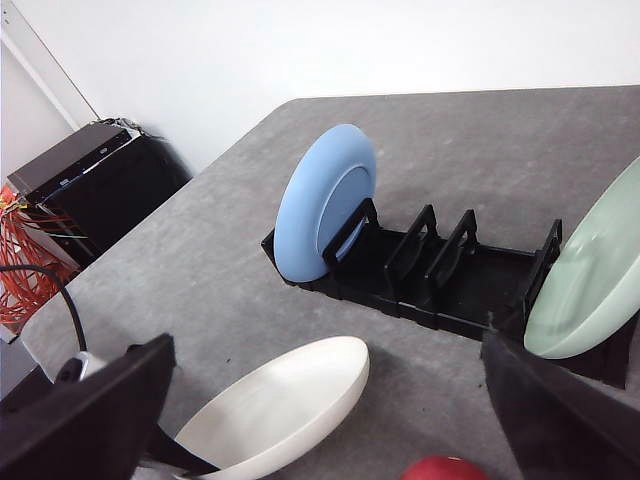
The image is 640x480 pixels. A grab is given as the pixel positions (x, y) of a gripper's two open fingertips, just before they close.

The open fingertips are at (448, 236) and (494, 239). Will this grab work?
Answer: Yes

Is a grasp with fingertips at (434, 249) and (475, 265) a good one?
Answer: Yes

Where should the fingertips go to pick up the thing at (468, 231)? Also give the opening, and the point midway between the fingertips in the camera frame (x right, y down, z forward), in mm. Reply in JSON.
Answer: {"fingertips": [[434, 254], [474, 260]], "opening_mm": 45, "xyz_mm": [133, 20, 480]}

